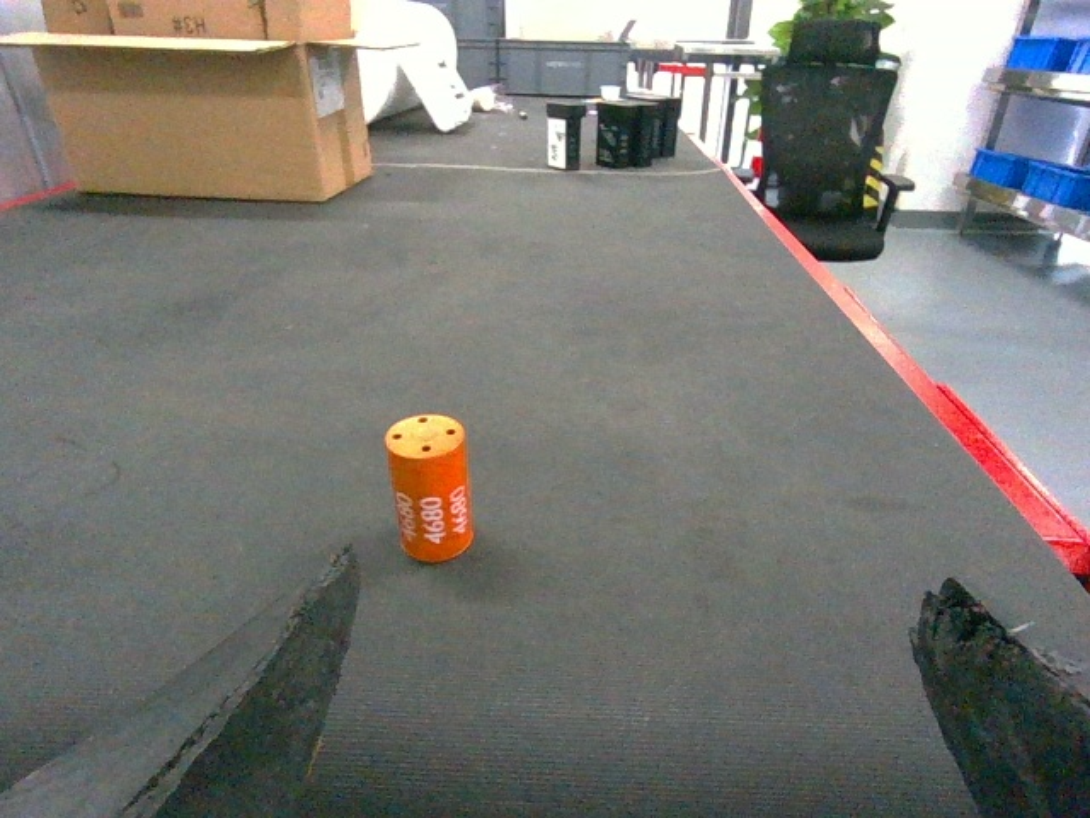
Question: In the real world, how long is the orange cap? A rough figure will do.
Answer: 4in.

